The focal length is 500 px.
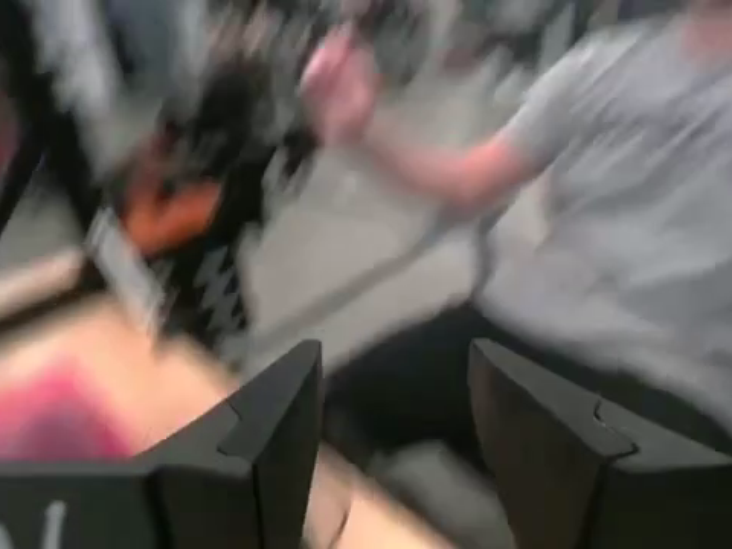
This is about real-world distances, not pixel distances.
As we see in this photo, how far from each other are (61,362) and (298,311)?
1058mm

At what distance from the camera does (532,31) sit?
2821 mm

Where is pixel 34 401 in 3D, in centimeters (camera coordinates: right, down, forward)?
(-39.4, 15.1, 56.9)

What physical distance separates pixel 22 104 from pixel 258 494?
712 mm

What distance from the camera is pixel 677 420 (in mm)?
522

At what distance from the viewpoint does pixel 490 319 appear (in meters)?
0.677

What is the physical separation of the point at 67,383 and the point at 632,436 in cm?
68.0

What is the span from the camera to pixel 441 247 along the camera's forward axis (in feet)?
6.719

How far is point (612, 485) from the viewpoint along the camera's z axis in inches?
2.29

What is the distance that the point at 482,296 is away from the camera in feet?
2.282

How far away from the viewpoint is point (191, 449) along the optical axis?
61 mm

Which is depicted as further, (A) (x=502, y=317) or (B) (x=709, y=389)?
(A) (x=502, y=317)

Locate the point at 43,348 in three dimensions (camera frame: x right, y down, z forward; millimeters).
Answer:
(-453, 104, 674)

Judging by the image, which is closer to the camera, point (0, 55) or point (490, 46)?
point (0, 55)

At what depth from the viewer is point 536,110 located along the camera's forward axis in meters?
0.627

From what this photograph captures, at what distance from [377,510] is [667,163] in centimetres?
46.4

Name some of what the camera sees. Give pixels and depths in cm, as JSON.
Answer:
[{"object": "grey shirt", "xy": [654, 199], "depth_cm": 55.1}]

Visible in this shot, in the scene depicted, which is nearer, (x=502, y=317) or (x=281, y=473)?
(x=281, y=473)
